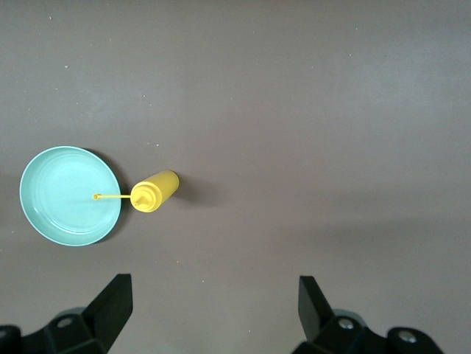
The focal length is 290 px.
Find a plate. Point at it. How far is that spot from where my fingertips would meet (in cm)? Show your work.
Where the fingertips would meet: pixel (218, 282), depth ≈ 16.4 cm
Plate: pixel (61, 180), depth ≈ 56.3 cm
Ahead = object depth − fingertip depth = 56.3 − 16.4 = 39.9 cm
Right of the fingertips ≈ -34.0 cm
Down from the fingertips ≈ -5.6 cm
Distance = √(ahead² + right² + down²) = √(39.9² + (-34.0)² + (-5.6)²) = 52.7 cm
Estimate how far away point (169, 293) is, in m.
0.603
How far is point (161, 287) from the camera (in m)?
0.601
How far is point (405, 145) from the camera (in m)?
0.547
